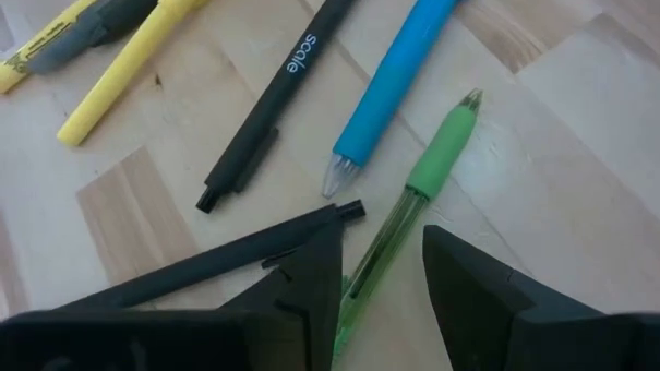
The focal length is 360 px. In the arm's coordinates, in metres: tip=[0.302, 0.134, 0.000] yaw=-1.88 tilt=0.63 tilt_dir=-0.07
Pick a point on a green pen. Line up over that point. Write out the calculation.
Green pen: pixel (430, 172)
Going straight down, the gripper lands at: (389, 241)
Error right in the picture ~ 0.015 m
Error up in the picture ~ 0.023 m
Picture right, in the arm's axes = (cos(yaw), sin(yaw)) = (cos(-1.88), sin(-1.88)) = (-0.304, -0.953)
Picture up, in the arm's axes = (-sin(yaw), cos(yaw)) = (0.953, -0.304)
Move = error right * picture right + error up * picture up = 0.015 * (-0.304, -0.953) + 0.023 * (0.953, -0.304) = (0.017, -0.021) m
Target = tip + move = (0.302, 0.134) + (0.017, -0.021) = (0.319, 0.113) m
Distance to move = sqrt(0.017**2 + (-0.021)**2) = 0.027 m
Lined up to begin with (within 0.02 m)? 0.027 >= 0.02, so no
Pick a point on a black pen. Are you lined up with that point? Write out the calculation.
Black pen: pixel (231, 174)
Going straight down, the gripper lands at: (389, 241)
Error right in the picture ~ -0.060 m
Error up in the picture ~ 0.026 m
Picture right, in the arm's axes = (cos(yaw), sin(yaw)) = (cos(-1.88), sin(-1.88)) = (-0.304, -0.953)
Picture up, in the arm's axes = (-sin(yaw), cos(yaw)) = (0.953, -0.304)
Move = error right * picture right + error up * picture up = -0.060 * (-0.304, -0.953) + 0.026 * (0.953, -0.304) = (0.043, 0.049) m
Target = tip + move = (0.302, 0.134) + (0.043, 0.049) = (0.345, 0.183) m
Distance to move = sqrt(0.043**2 + 0.049**2) = 0.065 m
Lined up (within 0.02 m)? 0.065 >= 0.02, so no
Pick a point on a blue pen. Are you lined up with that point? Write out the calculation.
Blue pen: pixel (382, 96)
Going straight down, the gripper lands at: (389, 241)
Error right in the picture ~ -0.001 m
Error up in the picture ~ 0.052 m
Picture right, in the arm's axes = (cos(yaw), sin(yaw)) = (cos(-1.88), sin(-1.88)) = (-0.304, -0.953)
Picture up, in the arm's axes = (-sin(yaw), cos(yaw)) = (0.953, -0.304)
Move = error right * picture right + error up * picture up = -0.001 * (-0.304, -0.953) + 0.052 * (0.953, -0.304) = (0.050, -0.015) m
Target = tip + move = (0.302, 0.134) + (0.050, -0.015) = (0.352, 0.119) m
Distance to move = sqrt(0.050**2 + (-0.015)**2) = 0.052 m
Lined up (within 0.02 m)? 0.052 >= 0.02, so no
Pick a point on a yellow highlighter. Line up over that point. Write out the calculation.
Yellow highlighter: pixel (132, 58)
Going straight down, the gripper lands at: (389, 241)
Error right in the picture ~ -0.113 m
Error up in the picture ~ 0.081 m
Picture right, in the arm's axes = (cos(yaw), sin(yaw)) = (cos(-1.88), sin(-1.88)) = (-0.304, -0.953)
Picture up, in the arm's axes = (-sin(yaw), cos(yaw)) = (0.953, -0.304)
Move = error right * picture right + error up * picture up = -0.113 * (-0.304, -0.953) + 0.081 * (0.953, -0.304) = (0.112, 0.083) m
Target = tip + move = (0.302, 0.134) + (0.112, 0.083) = (0.414, 0.217) m
Distance to move = sqrt(0.112**2 + 0.083**2) = 0.139 m
Lined up to begin with (within 0.02 m)? 0.139 >= 0.02, so no
